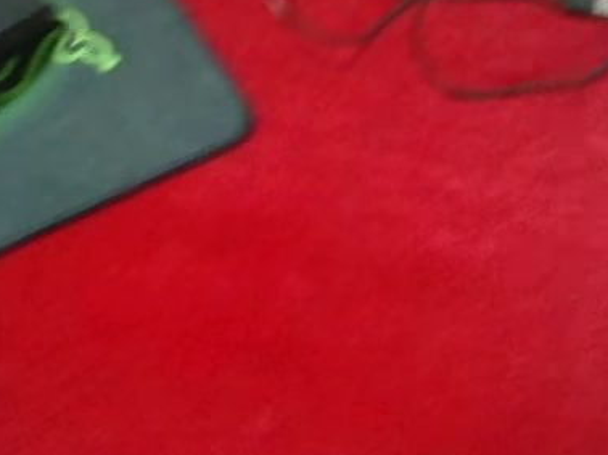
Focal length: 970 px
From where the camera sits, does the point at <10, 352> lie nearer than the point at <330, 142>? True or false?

True

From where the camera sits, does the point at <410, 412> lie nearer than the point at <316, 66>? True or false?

True

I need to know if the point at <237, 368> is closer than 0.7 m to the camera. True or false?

True

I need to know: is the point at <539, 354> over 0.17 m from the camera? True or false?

True

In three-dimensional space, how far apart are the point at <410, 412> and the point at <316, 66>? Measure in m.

My estimate is 0.188 m.

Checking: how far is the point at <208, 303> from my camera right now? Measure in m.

That's 0.425 m.

